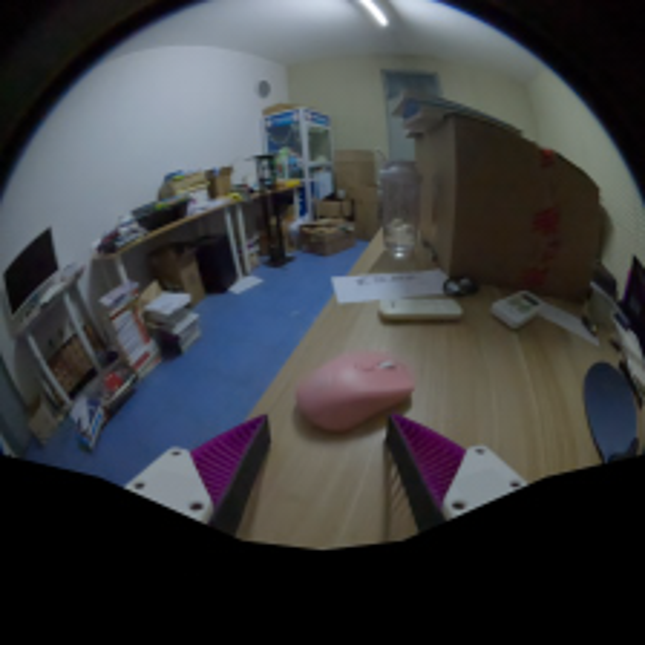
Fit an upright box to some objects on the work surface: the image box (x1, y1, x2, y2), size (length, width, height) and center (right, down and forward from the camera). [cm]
- pink computer mouse: [297, 351, 415, 432]; [10.3, 5.4, 3.4]; [3.1, 6.1, 21.8] cm

